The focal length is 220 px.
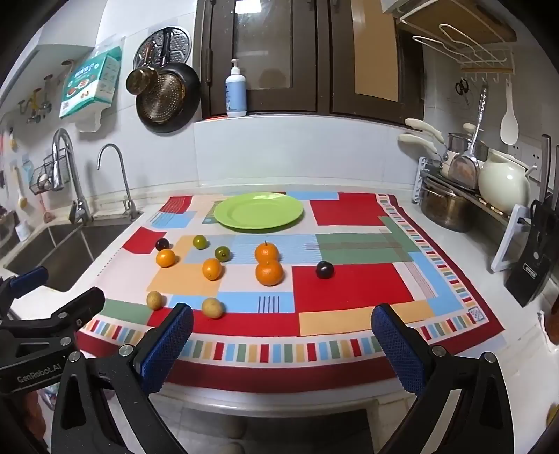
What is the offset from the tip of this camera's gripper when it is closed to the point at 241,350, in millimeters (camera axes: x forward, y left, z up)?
(93, 48, -91)

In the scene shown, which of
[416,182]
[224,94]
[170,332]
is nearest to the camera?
[170,332]

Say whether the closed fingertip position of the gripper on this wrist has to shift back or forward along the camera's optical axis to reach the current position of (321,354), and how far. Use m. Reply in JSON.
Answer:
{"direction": "forward", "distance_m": 0.088}

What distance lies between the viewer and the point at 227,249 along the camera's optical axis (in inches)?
14.34

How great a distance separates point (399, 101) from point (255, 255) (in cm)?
69.1

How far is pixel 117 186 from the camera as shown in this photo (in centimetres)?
60.6

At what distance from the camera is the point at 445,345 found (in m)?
0.200

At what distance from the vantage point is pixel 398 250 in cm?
39.6

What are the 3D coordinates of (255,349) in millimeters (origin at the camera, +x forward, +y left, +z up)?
(224, 32, -126)

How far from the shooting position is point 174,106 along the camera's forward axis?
1.495 ft

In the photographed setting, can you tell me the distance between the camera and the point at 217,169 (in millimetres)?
606

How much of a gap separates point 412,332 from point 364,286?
0.251 m

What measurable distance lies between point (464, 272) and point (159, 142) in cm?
87.3

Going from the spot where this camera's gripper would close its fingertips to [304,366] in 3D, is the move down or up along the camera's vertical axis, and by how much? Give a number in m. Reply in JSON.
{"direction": "down", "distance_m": 0.101}

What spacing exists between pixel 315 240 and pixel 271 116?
1.220ft

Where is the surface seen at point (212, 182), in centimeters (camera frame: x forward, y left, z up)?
(62.7, 21.8, 17.8)

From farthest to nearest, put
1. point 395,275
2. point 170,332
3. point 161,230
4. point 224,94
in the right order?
1. point 224,94
2. point 161,230
3. point 395,275
4. point 170,332

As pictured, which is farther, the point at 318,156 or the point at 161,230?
the point at 318,156

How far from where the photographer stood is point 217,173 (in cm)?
61.1

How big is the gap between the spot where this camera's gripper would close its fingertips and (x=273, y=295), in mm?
177

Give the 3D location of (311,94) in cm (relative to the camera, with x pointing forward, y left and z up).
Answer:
(54.6, -8.8, 44.7)

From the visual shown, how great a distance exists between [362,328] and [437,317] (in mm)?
127

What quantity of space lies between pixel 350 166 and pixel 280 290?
0.469 metres

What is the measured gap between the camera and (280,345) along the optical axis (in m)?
0.230

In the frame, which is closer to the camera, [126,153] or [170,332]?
[170,332]

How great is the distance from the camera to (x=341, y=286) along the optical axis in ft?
1.029
